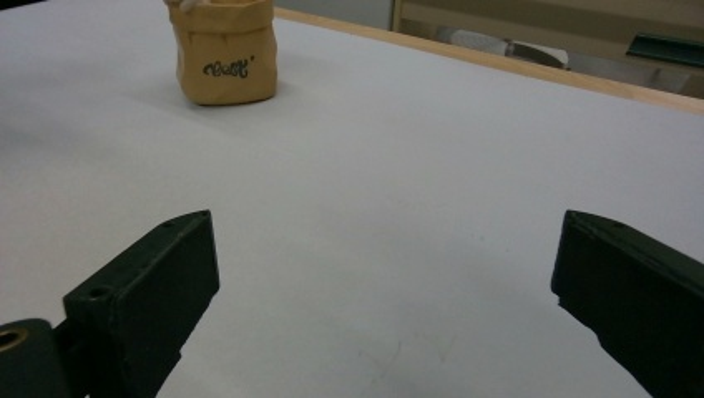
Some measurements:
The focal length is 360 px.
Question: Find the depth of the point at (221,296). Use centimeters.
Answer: 16.8 centimeters.

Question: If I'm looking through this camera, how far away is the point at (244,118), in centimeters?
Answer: 28.3 centimeters.

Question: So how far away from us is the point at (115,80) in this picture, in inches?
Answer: 12.8 inches.

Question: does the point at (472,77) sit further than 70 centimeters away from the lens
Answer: No.

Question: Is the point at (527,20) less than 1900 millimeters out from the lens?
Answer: Yes.

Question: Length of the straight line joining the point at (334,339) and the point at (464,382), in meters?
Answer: 0.055 meters.

